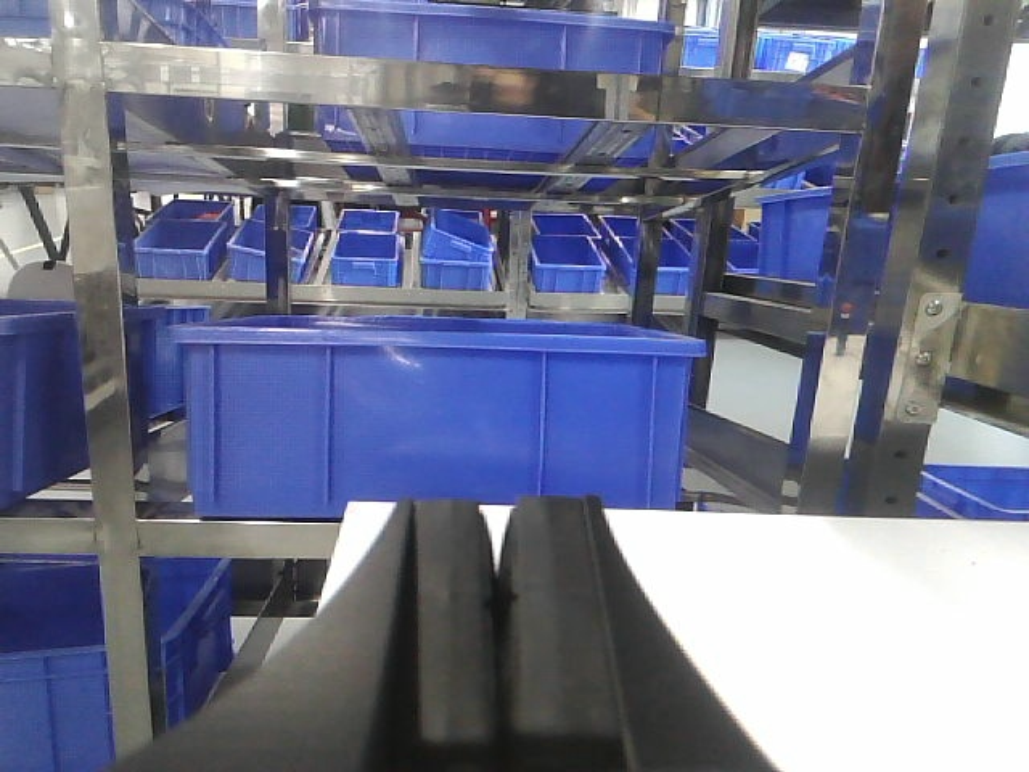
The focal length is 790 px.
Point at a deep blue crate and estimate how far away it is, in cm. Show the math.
Location: (436, 409)
Endpoints: (188, 418), (687, 418)
Size in pixels = 687 - 188 = 499 px
Physical size ≈ 44.1 cm
Depth = focal length · physical size / size in pixels = 790 · 44.1 / 499 = 69.8 cm
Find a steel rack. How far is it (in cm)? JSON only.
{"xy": [98, 322], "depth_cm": 67.0}
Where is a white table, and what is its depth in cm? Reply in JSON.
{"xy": [803, 626], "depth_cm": 50.6}
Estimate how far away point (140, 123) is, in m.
0.804
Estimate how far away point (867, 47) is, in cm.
66.3
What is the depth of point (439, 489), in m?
0.710
